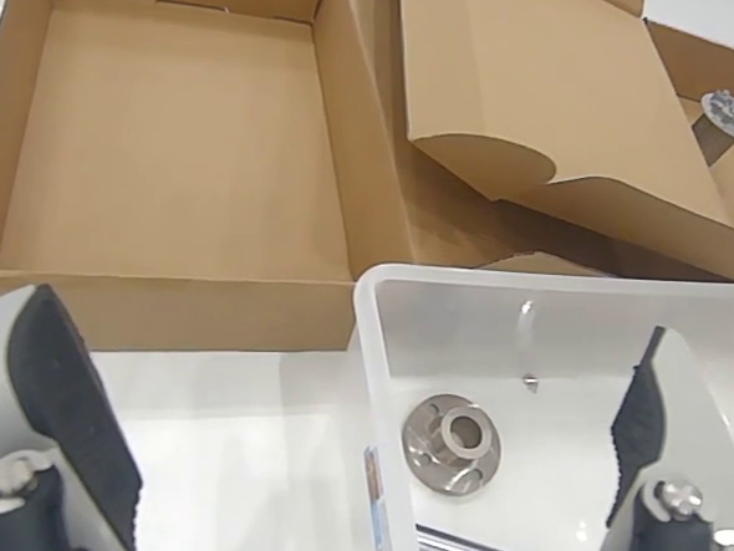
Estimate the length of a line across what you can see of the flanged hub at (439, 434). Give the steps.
Real size ≈ 5.7 cm
Endpoints: (413, 408), (487, 482)
Size in the image = √((487 − 413)² + (482 − 408)²) = 105 px
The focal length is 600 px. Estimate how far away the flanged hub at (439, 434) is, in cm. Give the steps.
Distance from the camera = focal length × real size / size in the image = 600 × 5.7 / 105 = 32.6 cm
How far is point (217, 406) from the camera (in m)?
0.318
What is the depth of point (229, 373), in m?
0.328
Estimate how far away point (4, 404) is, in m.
0.084
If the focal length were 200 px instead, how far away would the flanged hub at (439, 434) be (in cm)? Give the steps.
Distance from the camera = focal length × real size / size in the image = 200 × 5.7 / 105 = 10.9 cm
